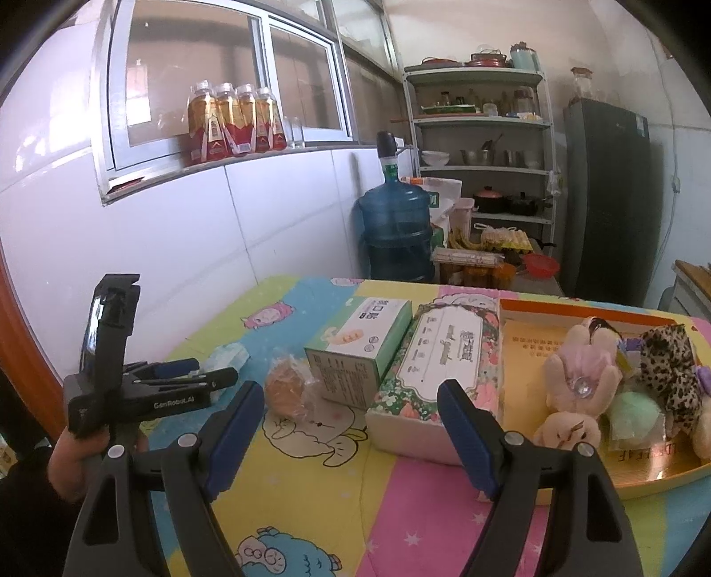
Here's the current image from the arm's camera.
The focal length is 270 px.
1. the depth at the spot at (262,228)? Tell me briefly.
Roughly 56.9 centimetres.
2. Could you work out the distance between the white metal shelf rack at (482,147) and the spot at (484,333)? Tell me briefly.
About 207.7 centimetres.
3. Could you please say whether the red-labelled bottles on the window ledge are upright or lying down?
The bottles are standing upright.
4. Which one is closer up, the white metal shelf rack at (482,147) or the spot at (169,241)? Tell me briefly.
The spot at (169,241) is closer to the camera.
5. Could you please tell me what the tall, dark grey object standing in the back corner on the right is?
A refrigerator
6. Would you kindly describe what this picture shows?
A gripper's black jaws reach over a table with a colourful cartoon-patterned cover, holding boxes and a tray of soft hair accessories, while another handheld gripper is held at the left and kitchen shelves stand behind.
7. Is the spot at (276,133) at less than 40 centimetres from the camera?
No
